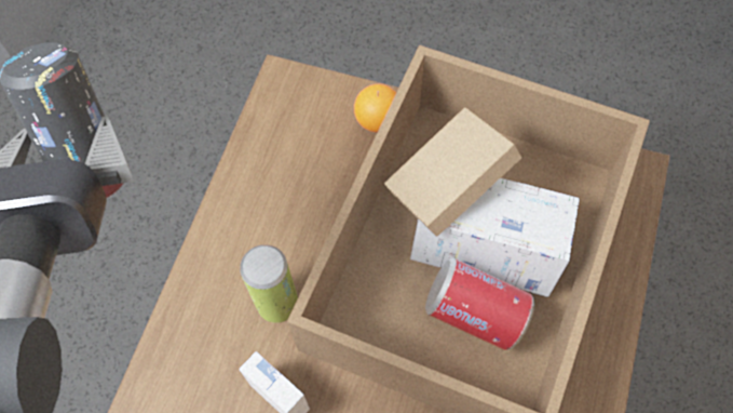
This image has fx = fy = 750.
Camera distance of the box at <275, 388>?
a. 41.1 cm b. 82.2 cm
b
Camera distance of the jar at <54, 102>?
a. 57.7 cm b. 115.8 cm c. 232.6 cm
a
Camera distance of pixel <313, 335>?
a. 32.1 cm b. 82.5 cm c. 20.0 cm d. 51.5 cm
b
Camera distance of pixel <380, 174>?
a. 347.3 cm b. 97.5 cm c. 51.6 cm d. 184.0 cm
b
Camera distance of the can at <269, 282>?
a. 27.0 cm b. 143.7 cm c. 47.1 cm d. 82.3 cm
d
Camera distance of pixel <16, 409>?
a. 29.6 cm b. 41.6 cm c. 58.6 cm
b
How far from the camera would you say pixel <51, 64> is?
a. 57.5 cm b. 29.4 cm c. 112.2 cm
a
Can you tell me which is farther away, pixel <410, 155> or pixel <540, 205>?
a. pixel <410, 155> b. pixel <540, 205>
a
